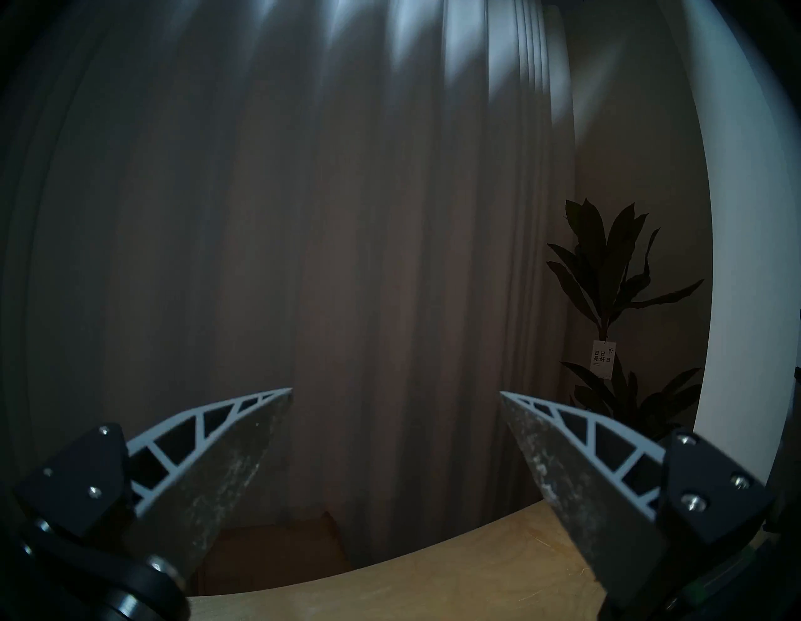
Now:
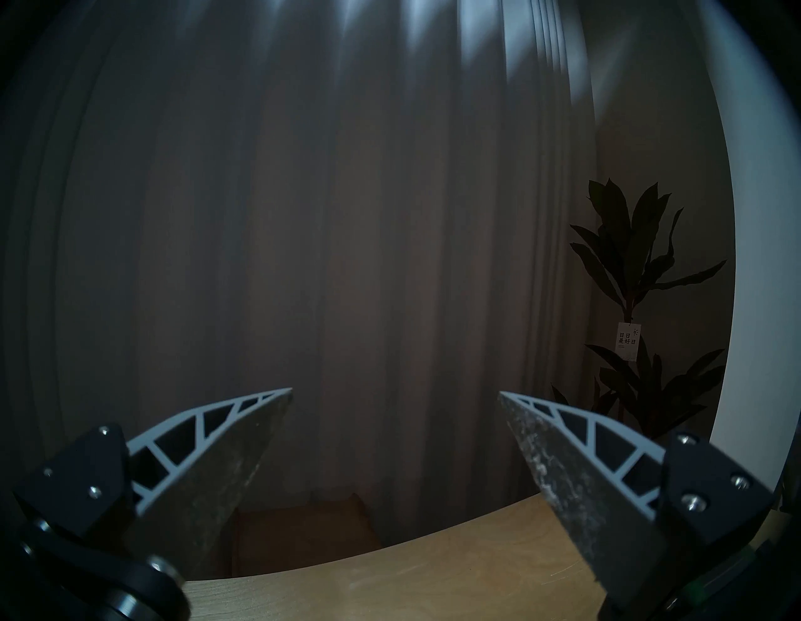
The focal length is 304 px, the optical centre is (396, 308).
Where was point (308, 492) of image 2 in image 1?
[278, 510]
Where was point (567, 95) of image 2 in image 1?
[548, 116]
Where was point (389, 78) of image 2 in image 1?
[372, 92]
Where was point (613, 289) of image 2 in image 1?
[588, 307]
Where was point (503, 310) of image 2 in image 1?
[480, 327]
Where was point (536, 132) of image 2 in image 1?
[516, 151]
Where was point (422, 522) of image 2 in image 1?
[395, 541]
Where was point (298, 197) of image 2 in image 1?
[274, 207]
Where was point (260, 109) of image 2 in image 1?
[240, 117]
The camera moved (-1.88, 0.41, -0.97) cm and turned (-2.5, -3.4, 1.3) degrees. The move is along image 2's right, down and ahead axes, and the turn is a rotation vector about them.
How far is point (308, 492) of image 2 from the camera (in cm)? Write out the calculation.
In image 1: (278, 510)
Lens distortion: too large to triangulate
Estimated depth ≈ 88.5 cm
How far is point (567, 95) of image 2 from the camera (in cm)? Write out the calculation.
In image 1: (548, 116)
Lens distortion: too large to triangulate
Estimated depth ≈ 117.5 cm
